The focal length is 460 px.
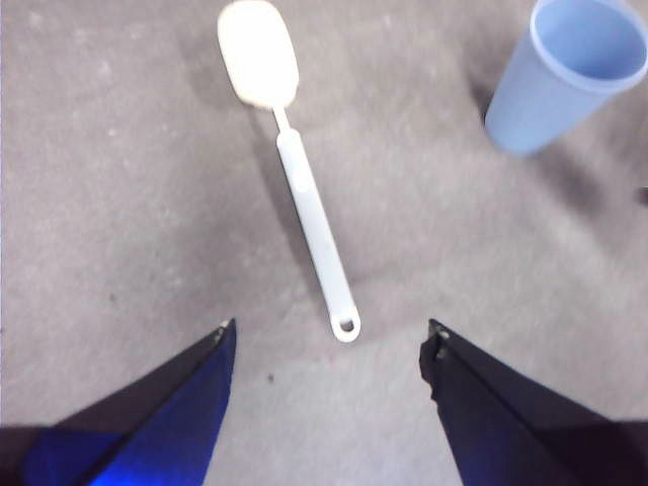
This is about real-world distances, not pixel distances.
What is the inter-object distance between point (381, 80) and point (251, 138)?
12.9 centimetres

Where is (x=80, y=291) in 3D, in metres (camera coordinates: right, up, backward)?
(-0.175, -0.033, -0.321)

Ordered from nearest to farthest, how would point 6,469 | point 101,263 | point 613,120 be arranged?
1. point 6,469
2. point 101,263
3. point 613,120

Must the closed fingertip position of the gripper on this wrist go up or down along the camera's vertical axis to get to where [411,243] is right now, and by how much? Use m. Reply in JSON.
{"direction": "up", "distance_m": 0.027}

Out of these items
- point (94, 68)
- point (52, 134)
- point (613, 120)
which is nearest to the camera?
point (52, 134)

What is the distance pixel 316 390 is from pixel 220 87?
0.854 ft

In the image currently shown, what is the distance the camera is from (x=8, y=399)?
294 millimetres

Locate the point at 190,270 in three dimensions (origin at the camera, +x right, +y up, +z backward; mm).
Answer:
(-102, -20, -333)

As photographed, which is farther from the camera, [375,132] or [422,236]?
[375,132]

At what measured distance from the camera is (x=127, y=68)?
0.391 metres

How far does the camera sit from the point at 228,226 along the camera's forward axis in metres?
0.348

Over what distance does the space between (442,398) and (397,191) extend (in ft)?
0.873

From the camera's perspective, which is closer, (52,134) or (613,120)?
(52,134)

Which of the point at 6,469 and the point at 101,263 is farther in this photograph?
the point at 101,263

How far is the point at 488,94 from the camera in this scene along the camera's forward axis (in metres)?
0.416

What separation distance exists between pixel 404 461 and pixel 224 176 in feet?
0.799

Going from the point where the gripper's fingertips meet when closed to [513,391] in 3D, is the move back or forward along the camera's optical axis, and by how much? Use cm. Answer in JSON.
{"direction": "back", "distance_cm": 4.2}

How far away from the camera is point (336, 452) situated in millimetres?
300

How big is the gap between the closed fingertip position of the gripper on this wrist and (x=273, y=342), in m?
0.197

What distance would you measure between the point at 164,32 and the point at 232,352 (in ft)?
1.225

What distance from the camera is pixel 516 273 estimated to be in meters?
0.355

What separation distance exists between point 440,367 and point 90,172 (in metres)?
0.328

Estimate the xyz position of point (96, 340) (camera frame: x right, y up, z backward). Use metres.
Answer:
(-0.158, -0.065, -0.311)

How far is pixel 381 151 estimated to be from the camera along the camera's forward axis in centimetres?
38.4

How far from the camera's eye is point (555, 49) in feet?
1.149

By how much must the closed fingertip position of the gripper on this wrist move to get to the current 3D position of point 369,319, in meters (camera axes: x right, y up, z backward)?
(0.027, -0.028, -0.199)

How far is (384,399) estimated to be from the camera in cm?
31.4
